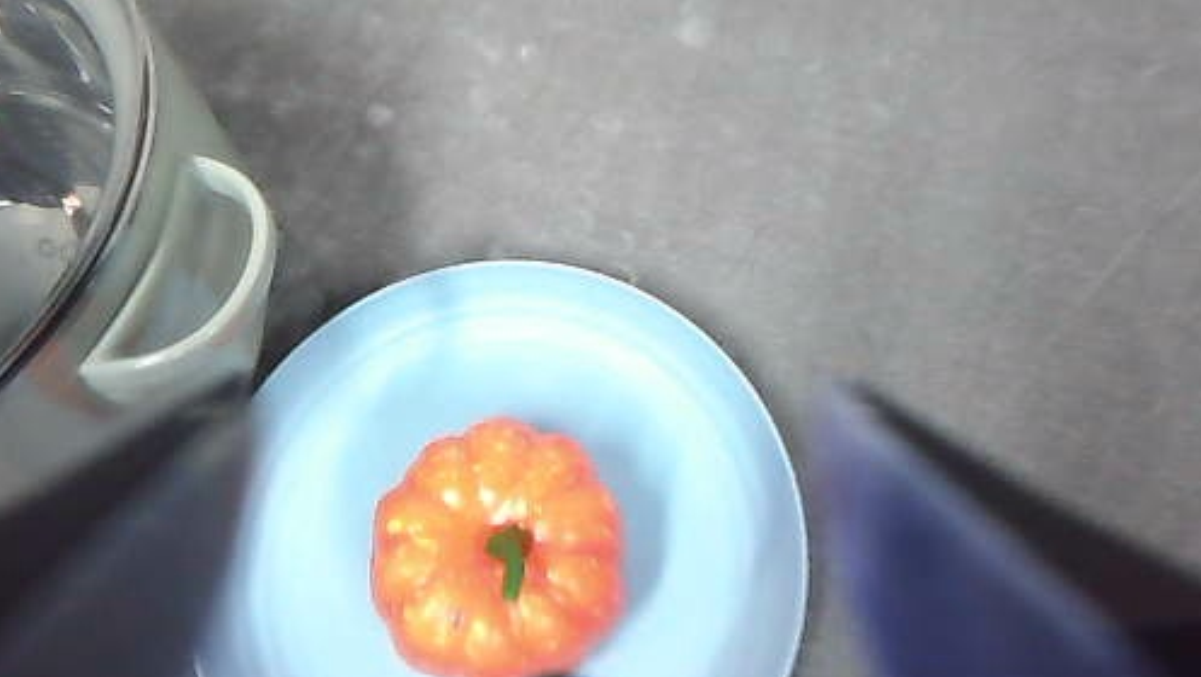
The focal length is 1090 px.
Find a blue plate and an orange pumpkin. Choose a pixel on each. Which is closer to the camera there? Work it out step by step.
Blue plate: pixel (566, 349), depth ≈ 40.2 cm
Orange pumpkin: pixel (499, 547), depth ≈ 31.3 cm
Depths: 31.3 < 40.2
Closer to the camera: orange pumpkin
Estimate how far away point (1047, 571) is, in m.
0.09
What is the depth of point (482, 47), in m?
0.49
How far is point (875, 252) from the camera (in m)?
0.42
